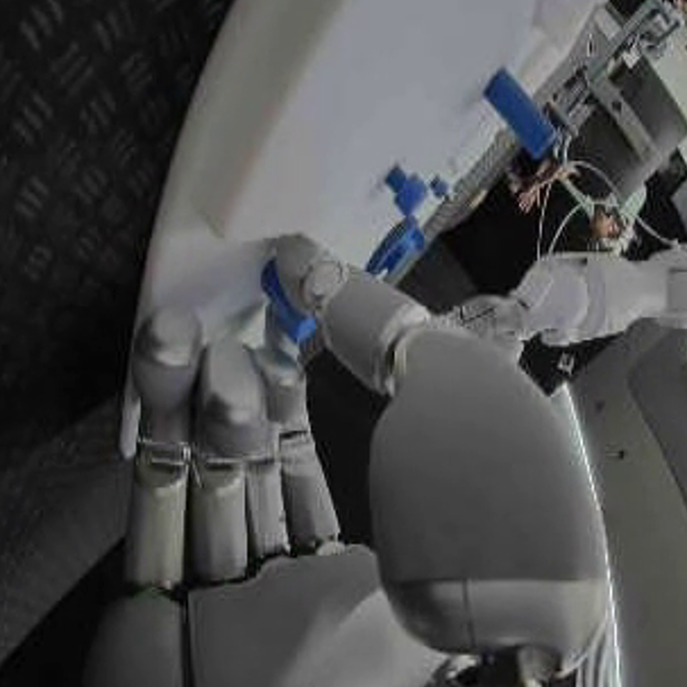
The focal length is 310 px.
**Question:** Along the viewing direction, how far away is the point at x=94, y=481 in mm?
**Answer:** 114 millimetres.

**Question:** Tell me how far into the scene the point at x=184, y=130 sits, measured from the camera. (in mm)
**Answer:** 55 millimetres.

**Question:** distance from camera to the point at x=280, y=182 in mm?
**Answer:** 63 millimetres.

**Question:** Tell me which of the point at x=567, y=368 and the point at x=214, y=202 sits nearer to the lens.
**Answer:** The point at x=214, y=202.

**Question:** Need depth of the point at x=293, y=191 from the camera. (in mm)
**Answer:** 70 millimetres.

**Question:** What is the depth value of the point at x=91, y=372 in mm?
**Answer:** 76 millimetres.

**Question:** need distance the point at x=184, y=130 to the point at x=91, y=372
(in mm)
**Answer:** 66 millimetres.

